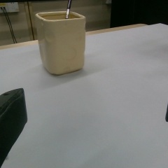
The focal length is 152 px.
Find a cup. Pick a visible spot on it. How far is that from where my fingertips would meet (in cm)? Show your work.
Where the fingertips would meet: at (94, 94), depth ≈ 11.4 cm
Cup: at (61, 42), depth ≈ 27.3 cm
Ahead = object depth - fingertip depth = 27.3 - 11.4 = 15.9 cm
Right of the fingertips ≈ -4.5 cm
Down from the fingertips ≈ -8.2 cm
Distance = sqrt(ahead^2 + right^2 + down^2) = sqrt(15.9^2 + (-4.5)^2 + (-8.2)^2) = 18.4 cm
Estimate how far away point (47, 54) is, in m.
0.289
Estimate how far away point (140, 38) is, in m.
0.524
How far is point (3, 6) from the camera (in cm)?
123.9
